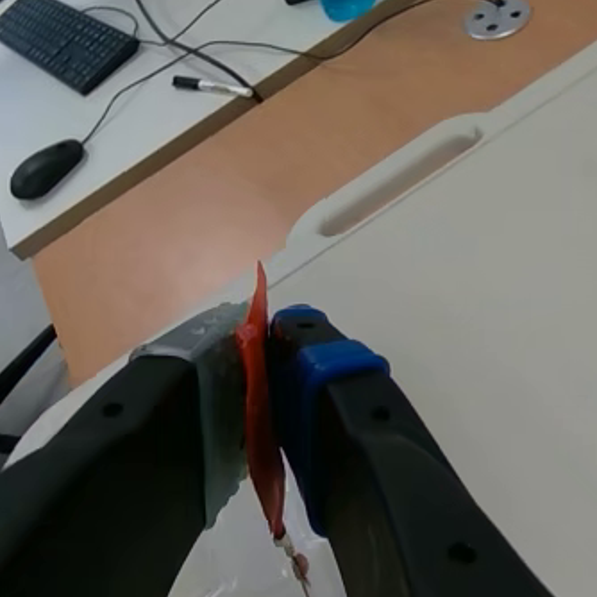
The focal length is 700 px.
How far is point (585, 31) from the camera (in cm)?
73.3
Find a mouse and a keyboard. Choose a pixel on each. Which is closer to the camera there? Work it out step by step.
Mouse: pixel (42, 172), depth ≈ 87.0 cm
Keyboard: pixel (65, 42), depth ≈ 106.6 cm
Compare the depths: 87.0 < 106.6
Closer: mouse
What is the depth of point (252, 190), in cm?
76.0
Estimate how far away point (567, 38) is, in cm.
73.5
